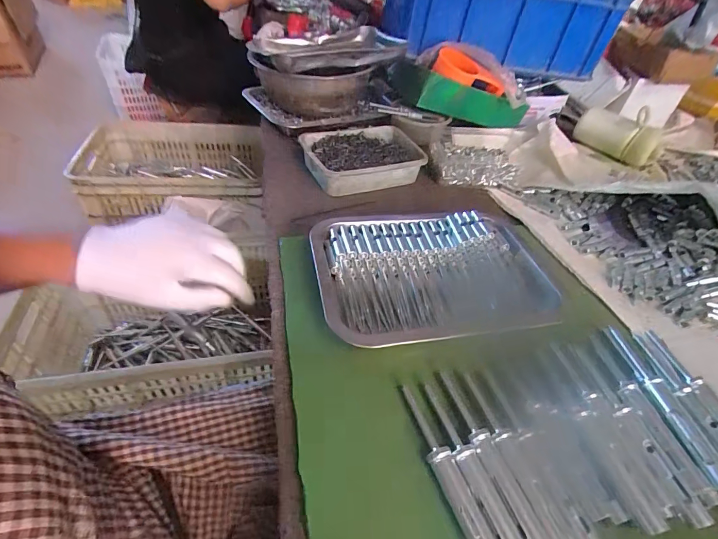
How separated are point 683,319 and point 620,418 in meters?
0.215

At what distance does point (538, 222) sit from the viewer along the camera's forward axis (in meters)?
0.559

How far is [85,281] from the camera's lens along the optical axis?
0.305 metres

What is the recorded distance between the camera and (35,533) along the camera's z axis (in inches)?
7.48

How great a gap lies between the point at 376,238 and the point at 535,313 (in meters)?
0.186

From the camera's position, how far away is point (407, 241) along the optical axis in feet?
1.469

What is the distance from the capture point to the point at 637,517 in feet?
0.879

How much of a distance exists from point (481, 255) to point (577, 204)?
0.809 ft

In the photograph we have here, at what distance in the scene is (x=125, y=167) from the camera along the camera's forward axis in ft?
4.458

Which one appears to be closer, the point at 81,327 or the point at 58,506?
the point at 58,506

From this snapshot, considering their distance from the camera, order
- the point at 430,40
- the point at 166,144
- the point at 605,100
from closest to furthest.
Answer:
the point at 430,40
the point at 605,100
the point at 166,144

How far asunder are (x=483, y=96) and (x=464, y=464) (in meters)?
0.619

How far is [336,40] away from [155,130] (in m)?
0.888

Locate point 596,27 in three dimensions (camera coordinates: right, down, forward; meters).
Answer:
(0.439, -0.446, 0.700)

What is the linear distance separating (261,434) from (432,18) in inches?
27.78

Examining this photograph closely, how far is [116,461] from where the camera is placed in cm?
34.6

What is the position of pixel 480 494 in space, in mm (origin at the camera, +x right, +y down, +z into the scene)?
(89, 164, 277)

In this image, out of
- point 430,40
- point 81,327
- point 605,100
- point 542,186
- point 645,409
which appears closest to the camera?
point 645,409

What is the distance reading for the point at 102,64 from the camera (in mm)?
1934

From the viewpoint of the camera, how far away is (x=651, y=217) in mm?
587

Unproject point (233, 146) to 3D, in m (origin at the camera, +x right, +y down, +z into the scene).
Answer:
(-0.462, -0.453, 1.397)

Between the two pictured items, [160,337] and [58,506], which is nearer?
[58,506]

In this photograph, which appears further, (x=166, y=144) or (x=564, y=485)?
(x=166, y=144)
